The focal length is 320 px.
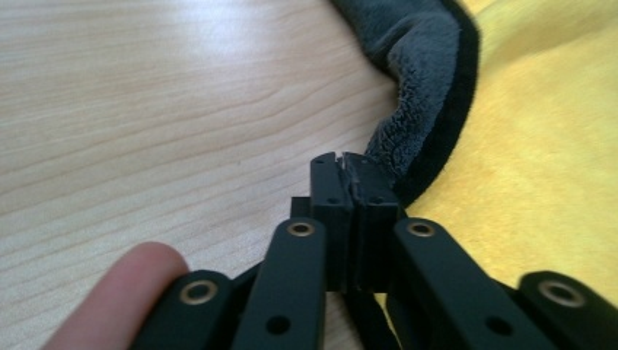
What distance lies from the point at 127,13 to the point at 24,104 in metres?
0.07

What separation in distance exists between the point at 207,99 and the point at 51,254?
0.08 m

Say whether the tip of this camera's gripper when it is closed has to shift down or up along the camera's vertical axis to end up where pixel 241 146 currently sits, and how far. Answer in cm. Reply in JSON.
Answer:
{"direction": "up", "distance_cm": 1.9}

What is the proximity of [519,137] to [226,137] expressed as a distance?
133mm

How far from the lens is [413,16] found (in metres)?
0.15

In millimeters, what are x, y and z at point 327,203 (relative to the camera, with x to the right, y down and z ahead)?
(4, 7, 78)

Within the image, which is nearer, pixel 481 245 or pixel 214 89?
pixel 481 245

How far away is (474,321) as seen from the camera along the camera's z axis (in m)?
0.05

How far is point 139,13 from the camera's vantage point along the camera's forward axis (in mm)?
158

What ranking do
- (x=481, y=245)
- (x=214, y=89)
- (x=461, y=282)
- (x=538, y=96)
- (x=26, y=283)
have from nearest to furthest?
1. (x=461, y=282)
2. (x=26, y=283)
3. (x=481, y=245)
4. (x=214, y=89)
5. (x=538, y=96)

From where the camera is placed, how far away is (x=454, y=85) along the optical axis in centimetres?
10.0

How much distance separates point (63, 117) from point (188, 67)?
54 millimetres

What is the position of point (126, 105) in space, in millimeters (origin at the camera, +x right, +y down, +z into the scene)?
(-76, -29, 130)

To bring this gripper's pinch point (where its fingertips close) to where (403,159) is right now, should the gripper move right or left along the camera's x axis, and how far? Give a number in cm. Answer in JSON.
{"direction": "right", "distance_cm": 2.0}

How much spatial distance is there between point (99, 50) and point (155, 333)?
0.14 meters

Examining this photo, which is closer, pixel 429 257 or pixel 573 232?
pixel 429 257

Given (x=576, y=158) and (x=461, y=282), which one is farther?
(x=576, y=158)

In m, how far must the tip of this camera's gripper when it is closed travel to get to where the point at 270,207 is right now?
0.02

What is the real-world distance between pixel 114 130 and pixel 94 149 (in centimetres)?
1.0

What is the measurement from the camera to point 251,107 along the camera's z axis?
0.14m

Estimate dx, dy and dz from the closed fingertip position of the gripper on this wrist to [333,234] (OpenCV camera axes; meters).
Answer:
(-0.004, 0.007, -0.034)

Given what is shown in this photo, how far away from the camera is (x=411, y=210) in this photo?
0.10 meters

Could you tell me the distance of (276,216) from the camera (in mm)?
114

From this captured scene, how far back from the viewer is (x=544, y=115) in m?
0.16

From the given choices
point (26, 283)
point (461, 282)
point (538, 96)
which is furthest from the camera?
point (538, 96)

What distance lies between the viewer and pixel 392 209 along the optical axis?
0.253ft

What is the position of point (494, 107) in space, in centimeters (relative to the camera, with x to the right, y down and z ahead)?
(9.2, -3.4, 15.6)
